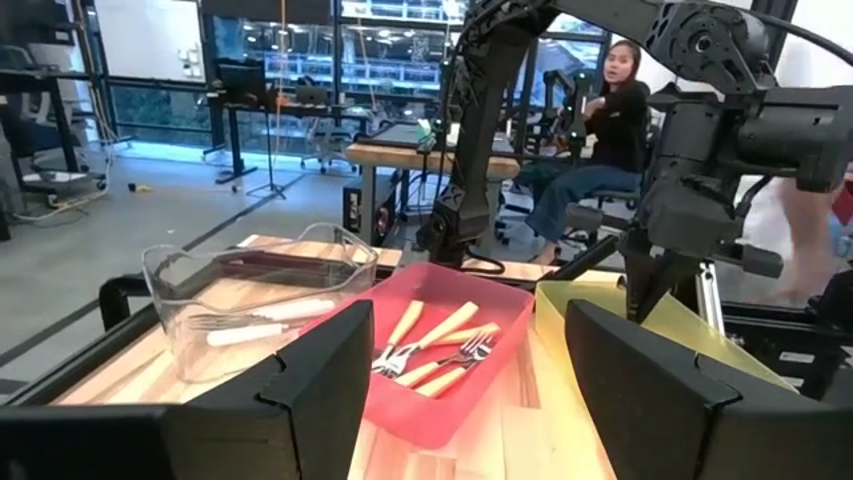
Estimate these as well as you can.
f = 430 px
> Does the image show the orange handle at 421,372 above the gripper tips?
no
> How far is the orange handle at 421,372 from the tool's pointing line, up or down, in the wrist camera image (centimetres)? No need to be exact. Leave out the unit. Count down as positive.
25
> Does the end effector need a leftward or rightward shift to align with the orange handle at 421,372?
left
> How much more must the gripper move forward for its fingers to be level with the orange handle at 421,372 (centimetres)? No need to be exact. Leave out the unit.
31
